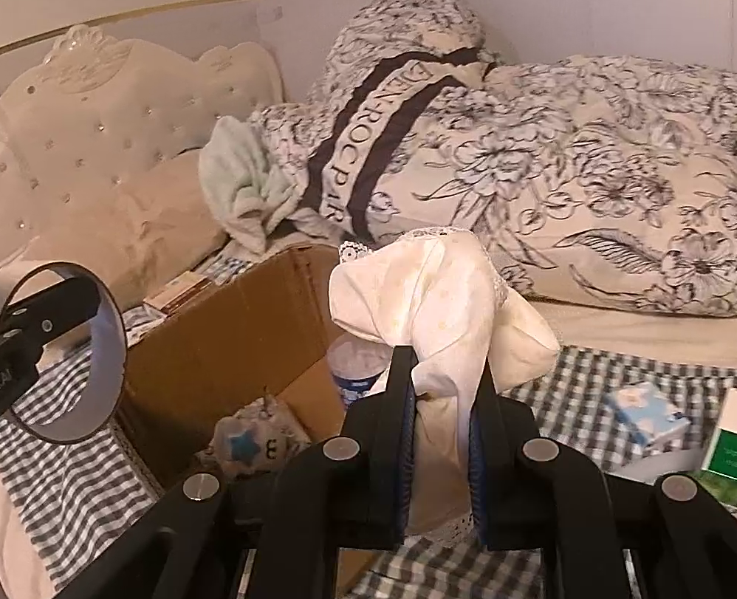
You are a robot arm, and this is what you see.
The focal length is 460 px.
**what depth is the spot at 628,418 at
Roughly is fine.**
37 centimetres.

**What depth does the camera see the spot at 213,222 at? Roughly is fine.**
84 centimetres.

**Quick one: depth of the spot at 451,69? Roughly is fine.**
74 centimetres.

